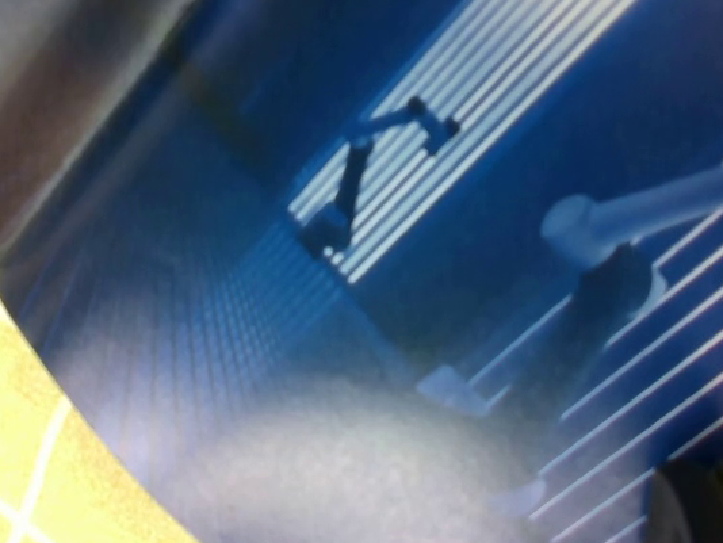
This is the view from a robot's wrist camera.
The estimated depth of the spot at pixel (707, 163) from the camera is 11.2 cm.
From where the picture was taken, the spot at pixel (681, 394) is about 11.8 cm away.
The straight-line distance between the spot at pixel (707, 163) and the spot at pixel (35, 229) is 11.8 cm.
Looking through the camera, the spot at pixel (474, 263) is about 12.5 cm away.
